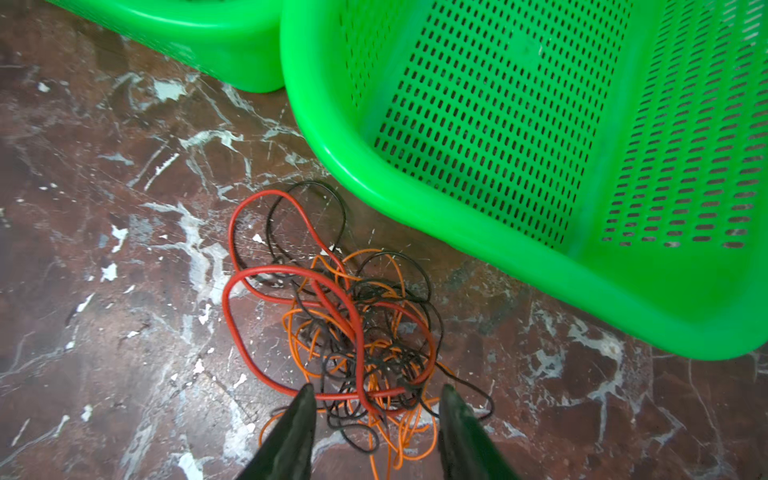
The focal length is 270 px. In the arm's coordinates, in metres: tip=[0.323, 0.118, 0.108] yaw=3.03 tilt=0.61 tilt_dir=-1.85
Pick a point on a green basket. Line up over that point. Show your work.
Green basket: pixel (556, 132)
Going straight down, the gripper lands at: (358, 350)
Error right in the picture ~ 0.164 m
Error up in the picture ~ 0.149 m
Picture right, in the arm's axes = (cos(yaw), sin(yaw)) = (cos(3.03), sin(3.03)) = (-0.994, 0.111)
Picture up, in the arm's axes = (-sin(yaw), cos(yaw)) = (-0.111, -0.994)
Move = error right * picture right + error up * picture up = 0.164 * (-0.994, 0.111) + 0.149 * (-0.111, -0.994) = (-0.180, -0.130) m
Goal = tip + move = (0.323, 0.118) + (-0.180, -0.130) = (0.143, -0.012) m
Length of the move = sqrt((-0.180)**2 + (-0.130)**2) = 0.222 m
Lined up before the move (within 0.02 m)? 0.222 >= 0.02, so no
